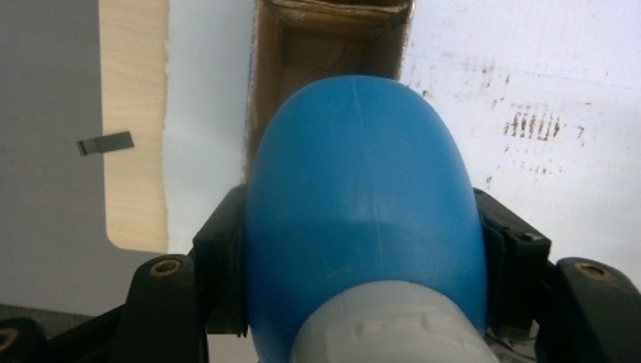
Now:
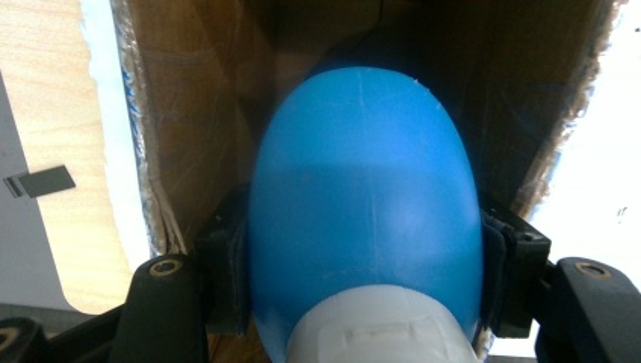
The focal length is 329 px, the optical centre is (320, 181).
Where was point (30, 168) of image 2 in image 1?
[104, 132]
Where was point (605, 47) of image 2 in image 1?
[403, 61]
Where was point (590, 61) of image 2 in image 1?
[400, 65]
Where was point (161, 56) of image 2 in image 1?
[260, 54]
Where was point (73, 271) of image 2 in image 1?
[118, 212]
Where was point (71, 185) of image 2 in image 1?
[131, 145]
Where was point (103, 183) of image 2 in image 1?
[155, 145]
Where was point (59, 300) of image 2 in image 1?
[102, 235]
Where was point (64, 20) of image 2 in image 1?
[151, 38]
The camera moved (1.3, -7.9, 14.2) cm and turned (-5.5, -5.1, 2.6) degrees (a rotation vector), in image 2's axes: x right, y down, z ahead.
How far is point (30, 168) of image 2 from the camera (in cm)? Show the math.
Match in image 1: (104, 132)
Lens distortion: small
With the camera's turn undone = (104, 132) rotated by (5.5, 5.1, -2.6) degrees = (138, 112)
Disparity in x = 138 - 30 = 108 px
Pixels from centre = 138 - 320 = -182 px
Depth = (focal length * move right - pixels from centre * move ahead) / disparity = (329 * 1.3 - (-182) * 14.2) / 108 = (427.7 - (-2584.4)) / 108 = 3012.1 / 108 = 27.9 cm
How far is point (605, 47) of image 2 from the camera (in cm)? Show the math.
Match in image 1: (403, 61)
Lens distortion: small
With the camera's turn undone = (403, 61) rotated by (5.5, 5.1, -2.6) degrees = (433, 15)
Disparity in x = 433 - 605 = -172 px
Pixels from centre = 433 - 320 = 113 px
Depth = (focal length * move right - pixels from centre * move ahead) / disparity = (329 * 1.3 - 113 * 14.2) / (-172) = (427.7 - 1604.6) / (-172) = -1176.9 / (-172) = 6.8 cm
